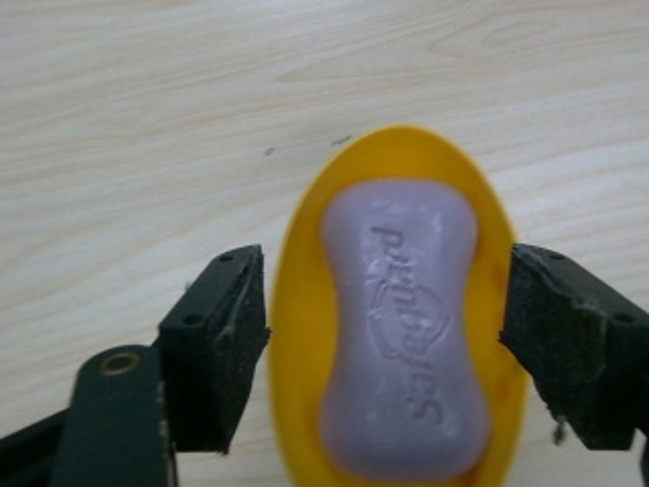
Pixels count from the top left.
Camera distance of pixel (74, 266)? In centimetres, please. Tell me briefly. The camera sees pixel (74, 266) at a depth of 20.0cm.
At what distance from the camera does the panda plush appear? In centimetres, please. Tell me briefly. This photo doesn't show any panda plush.
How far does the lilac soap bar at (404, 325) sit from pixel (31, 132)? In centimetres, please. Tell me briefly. A string stretched from pixel (31, 132) to the lilac soap bar at (404, 325) would measure 19.8cm.
